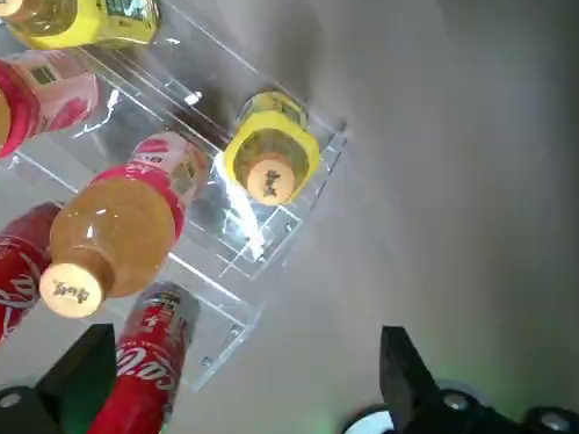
The orange bottle @ x=117, y=237 is the target. How far do I shift sideways and vertically to align (meters)?
0.075 left and 0.014 up
how far till the fingertips are even with the yellow bottle @ x=269, y=151
In meters, please. Leave out the unit.
0.129
how much to nudge the hand left or right for the red cola bottle @ x=146, y=361
In meters, please.
0.072 left
How far do I shift left or right to line up with the yellow bottle @ x=269, y=151 (meters)?
0.003 right
